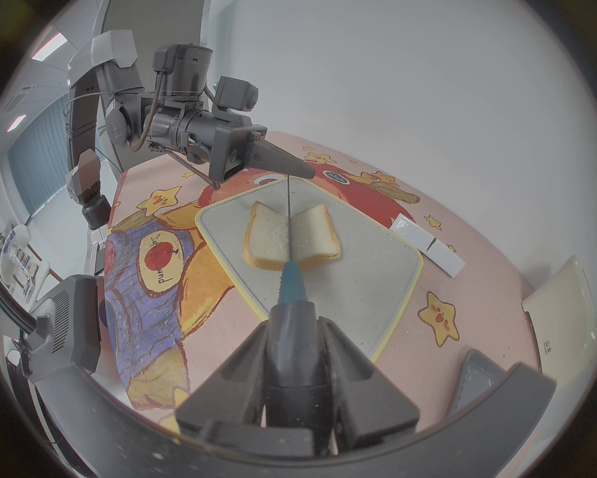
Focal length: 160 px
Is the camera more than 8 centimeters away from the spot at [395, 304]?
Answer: Yes.
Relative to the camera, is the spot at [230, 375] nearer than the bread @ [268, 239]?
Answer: Yes.
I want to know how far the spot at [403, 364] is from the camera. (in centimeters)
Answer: 10.2 centimeters.
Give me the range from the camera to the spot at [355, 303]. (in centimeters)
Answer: 14.0 centimeters.
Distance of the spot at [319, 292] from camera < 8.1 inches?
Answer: Yes.
